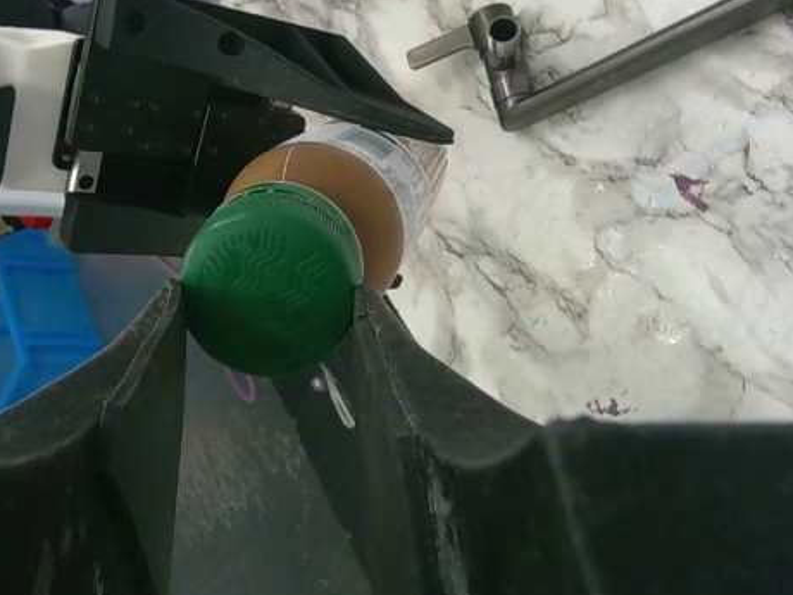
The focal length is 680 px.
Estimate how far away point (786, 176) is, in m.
0.34
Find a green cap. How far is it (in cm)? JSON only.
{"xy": [271, 275], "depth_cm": 13.9}
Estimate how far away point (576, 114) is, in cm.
43.1
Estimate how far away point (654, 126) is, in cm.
39.4
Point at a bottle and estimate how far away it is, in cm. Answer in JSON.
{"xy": [321, 219], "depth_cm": 14.4}
